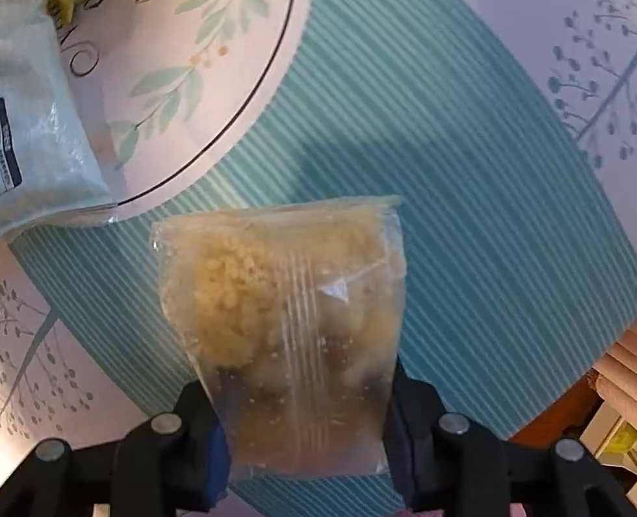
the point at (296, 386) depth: 9 cm.
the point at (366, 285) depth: 8 cm.
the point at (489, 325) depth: 14 cm.
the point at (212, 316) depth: 8 cm.
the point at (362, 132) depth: 13 cm.
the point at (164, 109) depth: 13 cm.
